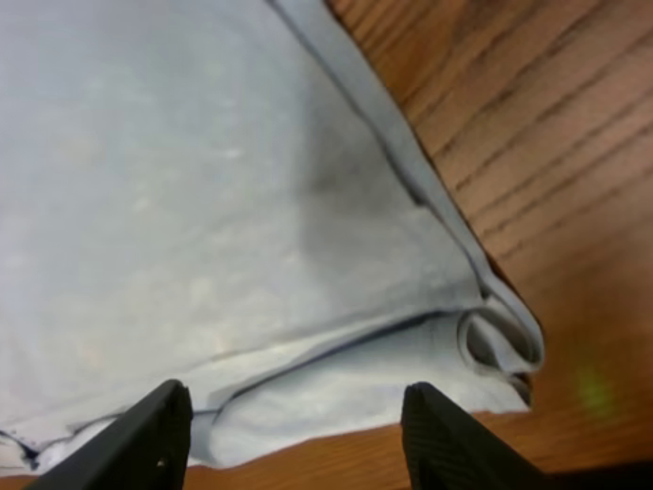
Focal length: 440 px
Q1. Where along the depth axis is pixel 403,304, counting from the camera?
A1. 153 mm.

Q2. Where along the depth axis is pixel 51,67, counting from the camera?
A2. 118 mm.

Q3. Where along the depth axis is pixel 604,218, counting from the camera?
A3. 122 mm.

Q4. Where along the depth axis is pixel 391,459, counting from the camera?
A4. 243 mm.

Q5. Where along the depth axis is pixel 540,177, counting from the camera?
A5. 117 mm.

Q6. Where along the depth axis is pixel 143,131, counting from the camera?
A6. 127 mm.

